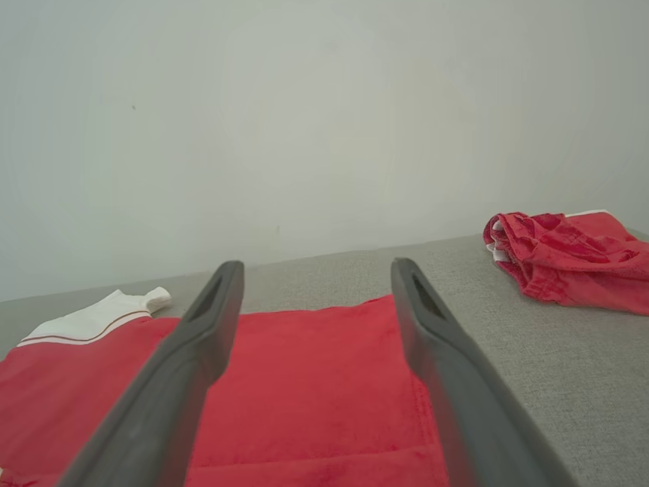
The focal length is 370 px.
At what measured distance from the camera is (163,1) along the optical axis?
559mm

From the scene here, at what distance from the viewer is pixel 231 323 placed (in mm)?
94

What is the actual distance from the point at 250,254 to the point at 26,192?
1.390ft

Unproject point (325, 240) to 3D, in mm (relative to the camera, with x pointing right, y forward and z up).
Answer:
(1, 667, 6)

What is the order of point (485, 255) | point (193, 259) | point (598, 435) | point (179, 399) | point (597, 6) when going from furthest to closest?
point (193, 259)
point (597, 6)
point (485, 255)
point (598, 435)
point (179, 399)

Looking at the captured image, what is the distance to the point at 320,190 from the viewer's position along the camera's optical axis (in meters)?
0.638

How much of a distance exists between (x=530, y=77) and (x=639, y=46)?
16.0cm

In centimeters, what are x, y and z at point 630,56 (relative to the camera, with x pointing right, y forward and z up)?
(45.0, 53.3, 27.7)

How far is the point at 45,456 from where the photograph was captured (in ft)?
0.808

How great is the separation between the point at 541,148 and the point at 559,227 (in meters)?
0.341

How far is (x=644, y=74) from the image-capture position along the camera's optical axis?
539 millimetres

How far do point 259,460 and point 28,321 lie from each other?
1.337 feet

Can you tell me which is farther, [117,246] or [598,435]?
[117,246]

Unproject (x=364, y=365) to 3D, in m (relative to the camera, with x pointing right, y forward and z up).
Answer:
(0.030, 0.275, -0.092)

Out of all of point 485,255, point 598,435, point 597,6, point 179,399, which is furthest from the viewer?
point 597,6

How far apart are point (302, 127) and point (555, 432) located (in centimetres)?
52.5

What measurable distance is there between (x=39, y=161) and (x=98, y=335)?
0.447 m

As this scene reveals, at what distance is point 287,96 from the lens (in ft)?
1.941

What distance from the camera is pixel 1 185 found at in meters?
0.676

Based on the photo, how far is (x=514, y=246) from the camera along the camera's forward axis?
0.328 m

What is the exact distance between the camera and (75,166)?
654 millimetres

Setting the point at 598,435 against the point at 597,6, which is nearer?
the point at 598,435

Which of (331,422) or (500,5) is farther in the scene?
(500,5)
